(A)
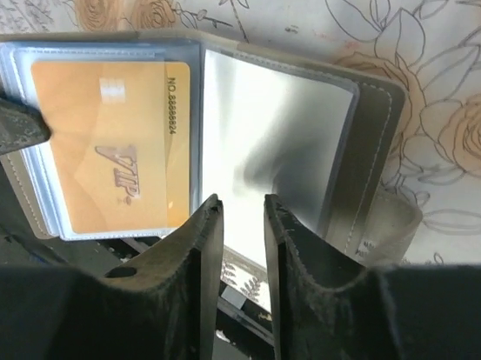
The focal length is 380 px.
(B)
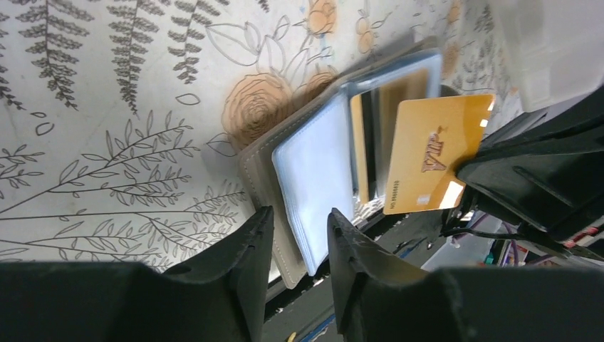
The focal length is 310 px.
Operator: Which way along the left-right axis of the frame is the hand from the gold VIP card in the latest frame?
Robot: left
